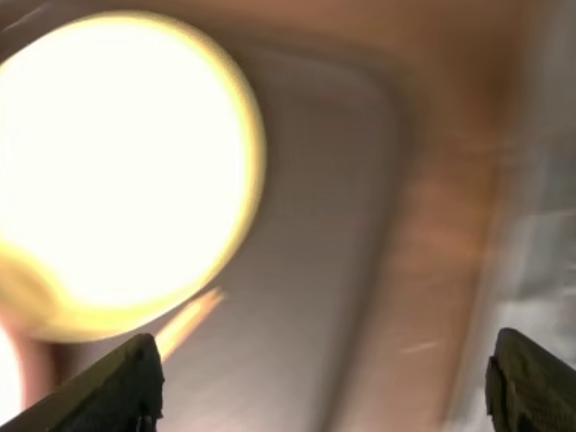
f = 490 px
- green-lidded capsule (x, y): green-lidded capsule not found
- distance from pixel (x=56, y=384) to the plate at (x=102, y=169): 0.133 m
